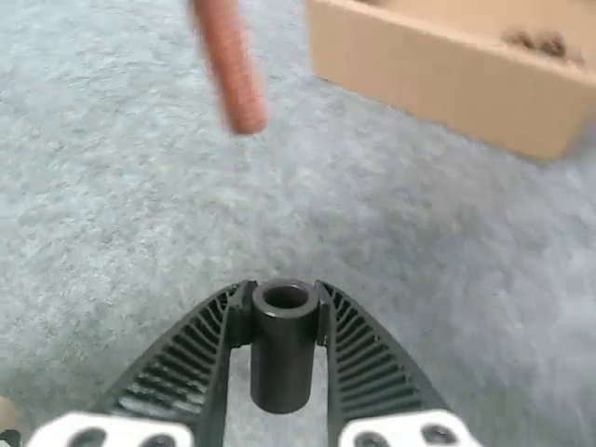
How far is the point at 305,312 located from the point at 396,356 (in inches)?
1.19

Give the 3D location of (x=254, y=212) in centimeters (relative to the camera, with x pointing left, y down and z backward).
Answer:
(2.5, -0.4, -27.7)

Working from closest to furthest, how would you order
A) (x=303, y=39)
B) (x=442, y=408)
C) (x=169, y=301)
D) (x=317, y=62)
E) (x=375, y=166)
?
(x=442, y=408) → (x=169, y=301) → (x=375, y=166) → (x=317, y=62) → (x=303, y=39)

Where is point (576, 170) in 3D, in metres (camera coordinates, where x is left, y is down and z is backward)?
(-0.178, -0.030, -0.267)

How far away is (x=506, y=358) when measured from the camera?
216 mm

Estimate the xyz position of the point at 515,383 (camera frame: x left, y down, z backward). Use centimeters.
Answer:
(-11.0, 8.1, -21.0)

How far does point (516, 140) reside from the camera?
0.269 meters

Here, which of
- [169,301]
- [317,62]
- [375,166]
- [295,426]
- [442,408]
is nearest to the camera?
[442,408]

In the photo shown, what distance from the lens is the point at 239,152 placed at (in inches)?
12.05

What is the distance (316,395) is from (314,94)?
21.6 centimetres

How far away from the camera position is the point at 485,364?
0.216 m

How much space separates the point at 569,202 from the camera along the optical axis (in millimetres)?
257

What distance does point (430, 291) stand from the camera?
0.238m

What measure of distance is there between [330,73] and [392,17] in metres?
0.073

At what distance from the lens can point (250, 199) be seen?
0.283 m

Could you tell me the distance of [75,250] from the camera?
0.276 metres

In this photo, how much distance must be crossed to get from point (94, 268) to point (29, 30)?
0.291 metres

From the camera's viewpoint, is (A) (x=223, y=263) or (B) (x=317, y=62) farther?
(B) (x=317, y=62)

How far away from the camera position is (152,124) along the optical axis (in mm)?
329

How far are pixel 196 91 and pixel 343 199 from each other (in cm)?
15.7

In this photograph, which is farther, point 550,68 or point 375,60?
point 375,60

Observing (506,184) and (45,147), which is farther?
(45,147)

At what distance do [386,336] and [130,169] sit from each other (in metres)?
0.258
